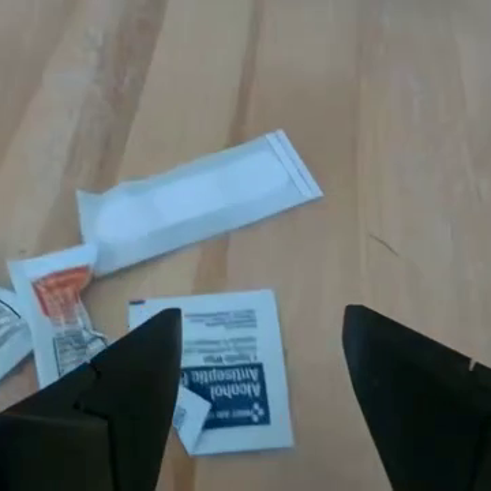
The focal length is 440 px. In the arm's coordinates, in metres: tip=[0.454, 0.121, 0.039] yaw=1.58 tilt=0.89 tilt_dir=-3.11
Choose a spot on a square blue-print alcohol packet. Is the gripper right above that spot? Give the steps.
Square blue-print alcohol packet: pixel (233, 373)
Going straight down, the gripper lands at: (256, 362)
Gap right in the image ≈ -0.007 m
Gap up in the image ≈ -0.003 m
Image right, in the arm's axes = (cos(yaw), sin(yaw)) = (cos(1.58), sin(1.58)) = (-0.009, 1.000)
Image up, in the arm's axes = (-sin(yaw), cos(yaw)) = (-1.000, -0.009)
Move = gap right × image right + gap up × image up = -0.007 × (-0.009, 1.000) + (-0.003) × (-1.000, -0.009) = (0.003, -0.007) m
Goal = tip + move = (0.454, 0.121) + (0.003, -0.007) = (0.457, 0.114) m
Length of the move = √(0.003² + (-0.007)²) = 0.008 m
Lined up (within 0.02 m)? 0.008 < 0.02, so yes
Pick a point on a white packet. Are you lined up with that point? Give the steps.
White packet: pixel (164, 212)
Going straight down, the gripper lands at: (256, 362)
Gap right in the image ≈ -0.033 m
Gap up in the image ≈ 0.054 m
Image right, in the arm's axes = (cos(yaw), sin(yaw)) = (cos(1.58), sin(1.58)) = (-0.009, 1.000)
Image up, in the arm's axes = (-sin(yaw), cos(yaw)) = (-1.000, -0.009)
Move = gap right × image right + gap up × image up = -0.033 × (-0.009, 1.000) + 0.054 × (-1.000, -0.009) = (-0.054, -0.033) m
Goal = tip + move = (0.454, 0.121) + (-0.054, -0.033) = (0.400, 0.088) m
Length of the move = √((-0.054)² + (-0.033)²) = 0.063 m
Lined up (within 0.02 m)? 0.063 ≥ 0.02, so no
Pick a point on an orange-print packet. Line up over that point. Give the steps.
Orange-print packet: pixel (51, 277)
Going straight down, the gripper lands at: (256, 362)
Gap right in the image ≈ -0.069 m
Gap up in the image ≈ 0.027 m
Image right, in the arm's axes = (cos(yaw), sin(yaw)) = (cos(1.58), sin(1.58)) = (-0.009, 1.000)
Image up, in the arm's axes = (-sin(yaw), cos(yaw)) = (-1.000, -0.009)
Move = gap right × image right + gap up × image up = -0.069 × (-0.009, 1.000) + 0.027 × (-1.000, -0.009) = (-0.026, -0.069) m
Goal = tip + move = (0.454, 0.121) + (-0.026, -0.069) = (0.428, 0.052) m
Length of the move = √((-0.026)² + (-0.069)²) = 0.074 m
Already lined up (within 0.02 m)? 0.074 ≥ 0.02, so no
